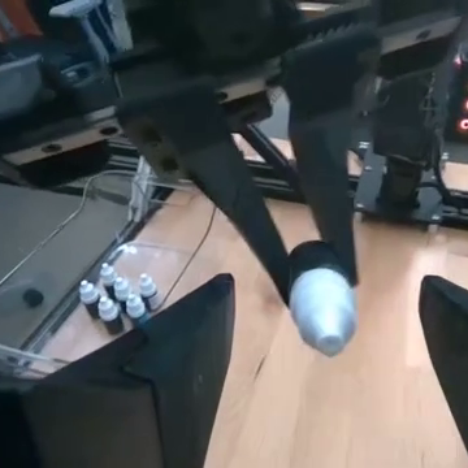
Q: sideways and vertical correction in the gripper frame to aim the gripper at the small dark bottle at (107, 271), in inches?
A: It's 8.8 in to the left and 6.3 in down in the gripper's frame.
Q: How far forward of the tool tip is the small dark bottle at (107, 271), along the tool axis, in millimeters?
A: It's 347 mm.
